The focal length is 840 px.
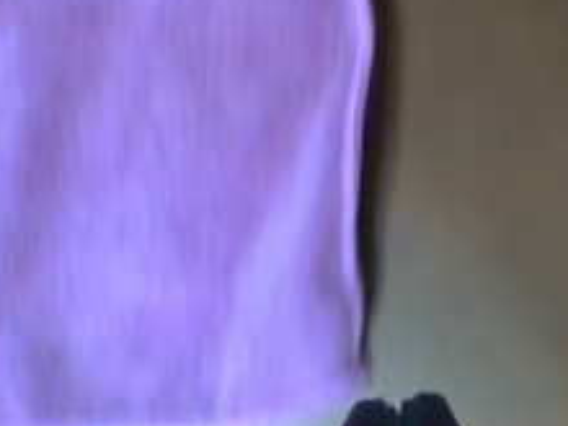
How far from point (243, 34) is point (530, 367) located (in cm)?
12.3

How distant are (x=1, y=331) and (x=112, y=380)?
36 mm

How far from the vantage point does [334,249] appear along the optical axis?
0.233 metres

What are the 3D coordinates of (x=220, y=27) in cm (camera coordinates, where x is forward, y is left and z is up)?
(24.3, 1.8, 5.4)

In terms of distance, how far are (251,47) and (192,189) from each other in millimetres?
44

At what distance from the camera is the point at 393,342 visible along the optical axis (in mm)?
234

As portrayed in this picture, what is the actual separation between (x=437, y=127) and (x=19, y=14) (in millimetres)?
129

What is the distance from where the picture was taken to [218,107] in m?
0.242

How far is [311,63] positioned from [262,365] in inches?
3.37

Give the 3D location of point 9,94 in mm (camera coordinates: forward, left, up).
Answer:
(257, 80, 36)

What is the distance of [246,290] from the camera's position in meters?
0.239

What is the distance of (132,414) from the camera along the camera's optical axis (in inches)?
9.78

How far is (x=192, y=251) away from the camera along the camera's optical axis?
24.3 cm

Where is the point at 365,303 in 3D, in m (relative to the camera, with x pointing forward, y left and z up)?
(0.236, -0.023, -0.025)

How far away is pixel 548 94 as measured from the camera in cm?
22.1

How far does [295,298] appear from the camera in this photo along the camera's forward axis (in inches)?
9.27

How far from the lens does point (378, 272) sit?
9.25 inches

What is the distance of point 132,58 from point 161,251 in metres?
0.057
